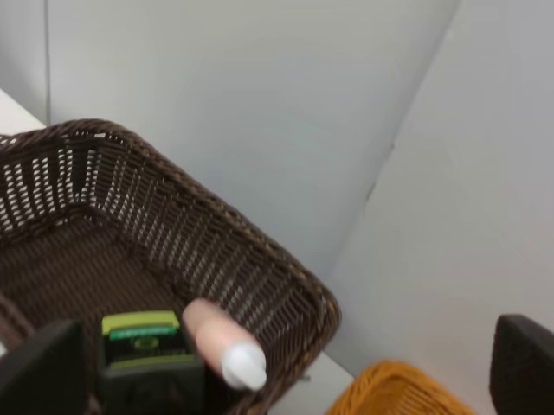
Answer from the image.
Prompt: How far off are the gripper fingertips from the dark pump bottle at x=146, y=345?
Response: That's about 25.2 centimetres.

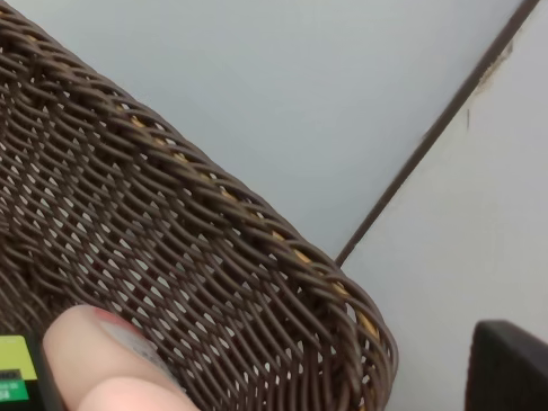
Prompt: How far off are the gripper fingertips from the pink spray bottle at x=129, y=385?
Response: That's about 8.4 centimetres.

